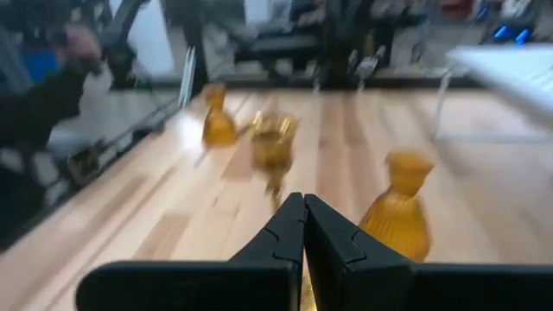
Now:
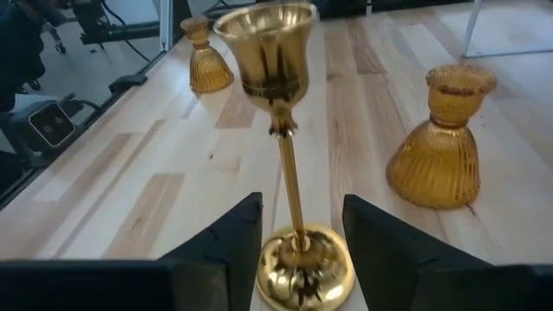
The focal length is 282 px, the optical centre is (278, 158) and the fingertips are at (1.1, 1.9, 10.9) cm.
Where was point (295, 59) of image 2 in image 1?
[285, 151]
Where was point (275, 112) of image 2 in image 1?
[271, 174]
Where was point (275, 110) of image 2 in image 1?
[271, 173]
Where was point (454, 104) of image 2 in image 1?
[403, 180]
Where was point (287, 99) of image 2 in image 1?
[281, 168]
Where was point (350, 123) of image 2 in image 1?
[333, 185]
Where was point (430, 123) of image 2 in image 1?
[389, 192]
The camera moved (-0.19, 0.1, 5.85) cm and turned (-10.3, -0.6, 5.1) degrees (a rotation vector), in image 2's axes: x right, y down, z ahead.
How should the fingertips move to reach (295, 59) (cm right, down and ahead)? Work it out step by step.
Same point in image 1: (285, 151)
Lens distortion: small
With the camera's turn undone = (285, 151) rotated by (10.3, 0.6, -5.1) degrees = (285, 99)
Disparity in y = 99 - 59 = 40 px
Pixels from centre = 99 - 158 = -59 px
Depth = (focal length · move down - pixels from centre · move ahead) / disparity = (282 · 0.1 - (-59) · 5.85) / 40 = (28.2 - (-345.15)) / 40 = 373.35 / 40 = 9.3 cm
Right of the camera = (x - centre x) · depth / focal length = (295 - 278) · 9.3 / 282 = 0.6 cm
Down from the camera = (y - centre y) · depth / focal length = (59 - 158) · 9.3 / 282 = -3.3 cm
Offset = (right, down, depth) - fingertips = (0.6, -3.3, 9.3) - (1.1, 1.9, 10.9) = (-0.5, -5.2, -1.6) cm
Would closing now pinch that exact spot? no
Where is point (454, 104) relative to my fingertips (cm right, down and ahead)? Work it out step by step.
Same point in image 1: (403, 180)
Lens distortion: small
With the camera's turn undone = (403, 180) rotated by (10.3, 0.6, -5.1) degrees = (406, 118)
Disparity in x = 406 - 454 = -48 px
Pixels from centre = 406 - 278 = 128 px
Depth = (focal length · move right - pixels from centre · move ahead) / disparity = (282 · (-0.19) - 128 · 5.85) / (-48) = (-53.58 - 748.8) / (-48) = -802.38 / (-48) = 16.7 cm
Right of the camera = (x - centre x) · depth / focal length = (454 - 278) · 16.7 / 282 = 10.4 cm
Down from the camera = (y - centre y) · depth / focal length = (104 - 158) · 16.7 / 282 = -3.2 cm
Offset = (right, down, depth) - fingertips = (10.4, -3.2, 16.7) - (1.1, 1.9, 10.9) = (9.3, -5.1, 5.8) cm
Would closing now pinch that exact spot? no
